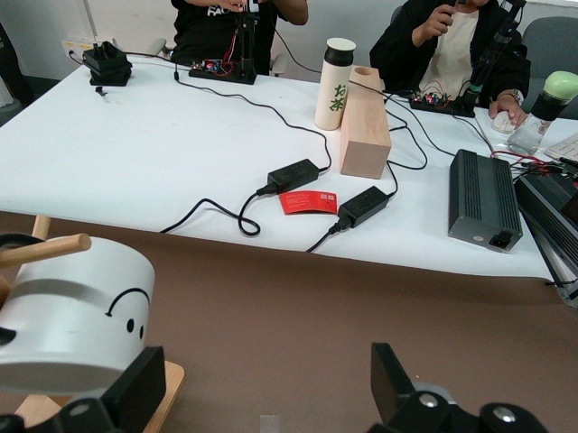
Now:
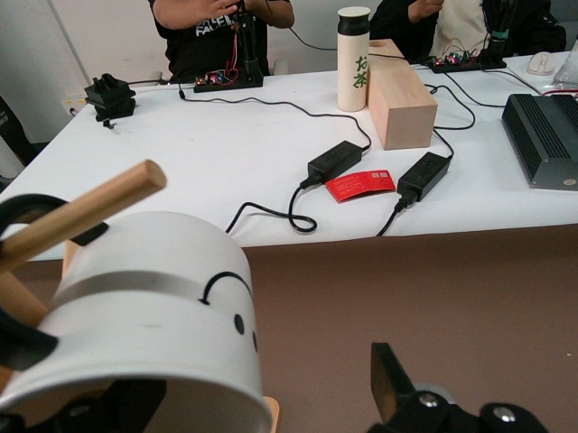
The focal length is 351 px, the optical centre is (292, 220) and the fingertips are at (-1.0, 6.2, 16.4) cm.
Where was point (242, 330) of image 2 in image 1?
[131, 330]
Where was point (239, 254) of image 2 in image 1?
[147, 272]
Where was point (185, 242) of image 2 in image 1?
[105, 263]
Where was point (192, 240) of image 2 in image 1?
[111, 262]
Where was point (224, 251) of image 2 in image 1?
[135, 271]
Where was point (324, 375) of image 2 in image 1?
[227, 356]
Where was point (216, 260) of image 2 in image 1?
[127, 279]
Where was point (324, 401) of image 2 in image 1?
[221, 376]
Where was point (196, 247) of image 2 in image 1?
[112, 268]
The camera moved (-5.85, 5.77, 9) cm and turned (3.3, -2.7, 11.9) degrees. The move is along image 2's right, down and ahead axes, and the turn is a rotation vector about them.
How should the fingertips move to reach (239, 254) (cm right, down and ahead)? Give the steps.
Match in image 1: (147, 272)
Lens distortion: small
Without the rotation = (147, 272) rotated by (-3.3, 2.7, -11.9) degrees = (180, 319)
Parallax in y = 319 - 254 = 65 px
Pixels from centre = 319 - 220 = 99 px
Depth = (focal length * move down - pixels from centre * move ahead) / parallax = (351 * 5.77 - 99 * 9) / 65 = (2025.27 - 891) / 65 = 1134.27 / 65 = 17.5 cm
Right of the camera = (x - centre x) * depth / focal length = (239 - 292) * 17.5 / 351 = -2.6 cm
Down from the camera = (y - centre y) * depth / focal length = (254 - 220) * 17.5 / 351 = 1.7 cm
From the fingertips = (right, down, depth) - fingertips = (-2.6, 1.7, 17.5) - (-1.0, 6.2, 16.4) = (-1.6, -4.5, 1.1) cm
Between the fingers? no
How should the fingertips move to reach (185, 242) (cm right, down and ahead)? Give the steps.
Match in image 1: (105, 263)
Lens distortion: small
Without the rotation = (105, 263) rotated by (-3.3, 2.7, -11.9) degrees = (138, 318)
Parallax in y = 318 - 242 = 76 px
Pixels from centre = 318 - 220 = 98 px
Depth = (focal length * move down - pixels from centre * move ahead) / parallax = (351 * 5.77 - 98 * 9) / 76 = (2025.27 - 882) / 76 = 1143.27 / 76 = 15.0 cm
Right of the camera = (x - centre x) * depth / focal length = (185 - 292) * 15.0 / 351 = -4.6 cm
Down from the camera = (y - centre y) * depth / focal length = (242 - 220) * 15.0 / 351 = 0.9 cm
From the fingertips = (right, down, depth) - fingertips = (-4.6, 0.9, 15.0) - (-1.0, 6.2, 16.4) = (-3.6, -5.3, -1.4) cm
Between the fingers? no
